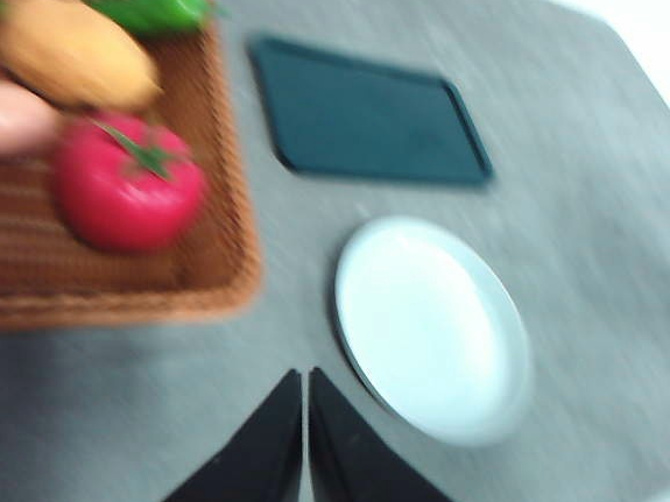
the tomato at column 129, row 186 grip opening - 82 mm
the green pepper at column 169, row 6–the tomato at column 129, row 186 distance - 166 mm
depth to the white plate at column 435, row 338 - 431 mm
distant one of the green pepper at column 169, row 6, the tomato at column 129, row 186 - the green pepper
